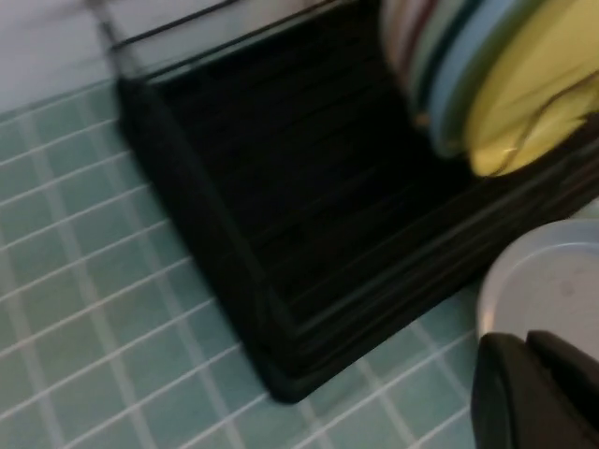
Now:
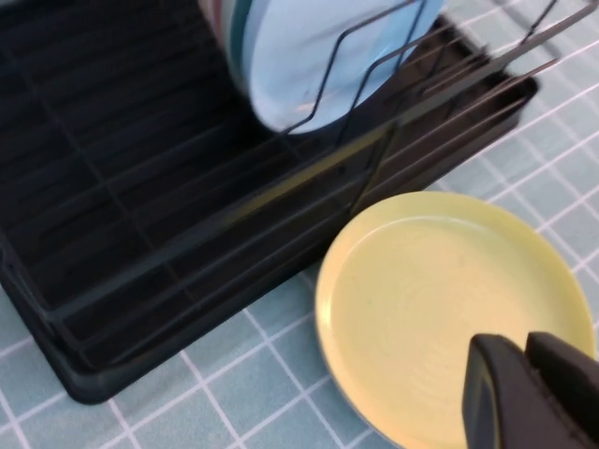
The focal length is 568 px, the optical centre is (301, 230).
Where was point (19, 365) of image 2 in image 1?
[228, 368]
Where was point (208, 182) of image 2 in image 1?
[371, 208]
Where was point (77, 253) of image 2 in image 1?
[267, 273]
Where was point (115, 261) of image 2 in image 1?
[298, 280]
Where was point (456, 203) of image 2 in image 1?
out of view
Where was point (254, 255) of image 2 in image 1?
[419, 276]
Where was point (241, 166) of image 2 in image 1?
[399, 192]
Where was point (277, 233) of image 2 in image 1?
[439, 255]
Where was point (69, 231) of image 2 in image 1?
[259, 254]
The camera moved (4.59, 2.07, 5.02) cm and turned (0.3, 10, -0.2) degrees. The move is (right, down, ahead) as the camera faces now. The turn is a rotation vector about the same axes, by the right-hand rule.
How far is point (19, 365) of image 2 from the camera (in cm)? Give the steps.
Match in image 1: (228, 368)
Lens distortion: small
Corrected for the turn = (228, 368) rotated by (-0.3, -10, 0.2) degrees = (123, 376)
Shift in x = 123 - 19 = 104 px
Pixels from centre = 123 - 301 = -178 px
Depth = (focal length * move right - pixels from centre * move ahead) / shift = (568 * 4.59 - (-178) * 5.02) / 104 = (2607.12 - (-893.56)) / 104 = 3500.68 / 104 = 33.7 cm
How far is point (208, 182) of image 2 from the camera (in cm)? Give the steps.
Match in image 1: (371, 208)
Lens distortion: small
Corrected for the turn = (371, 208) rotated by (-0.3, -10, 0.2) degrees = (272, 211)
Shift in x = 272 - 208 = 64 px
Pixels from centre = 272 - 301 = -29 px
Depth = (focal length * move right - pixels from centre * move ahead) / shift = (568 * 4.59 - (-29) * 5.02) / 64 = (2607.12 - (-145.58)) / 64 = 2752.7 / 64 = 43.0 cm
